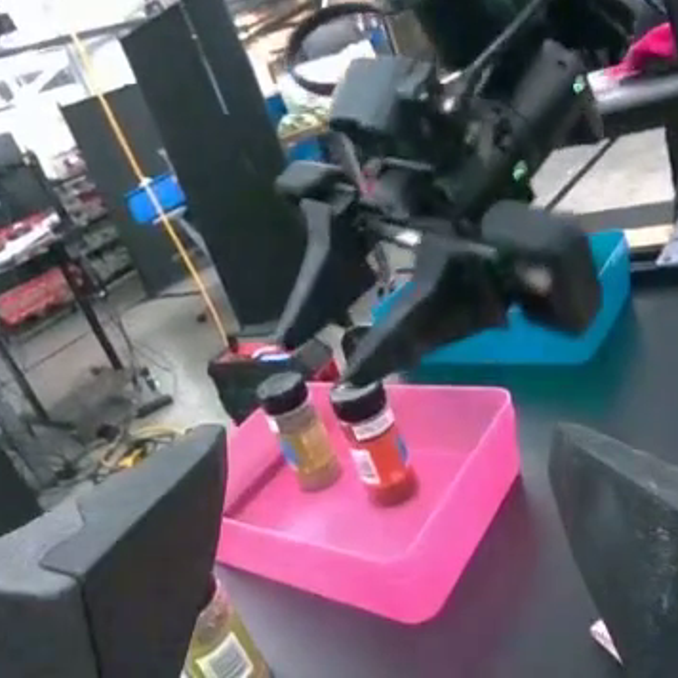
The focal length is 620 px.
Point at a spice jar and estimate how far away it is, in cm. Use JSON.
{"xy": [288, 410], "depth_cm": 53.8}
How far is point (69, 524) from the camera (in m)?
0.07
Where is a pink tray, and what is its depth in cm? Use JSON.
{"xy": [398, 560], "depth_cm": 36.6}
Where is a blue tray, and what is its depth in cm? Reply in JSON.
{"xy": [522, 343], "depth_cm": 61.9}
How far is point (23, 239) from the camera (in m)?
3.02
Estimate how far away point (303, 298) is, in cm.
31.8
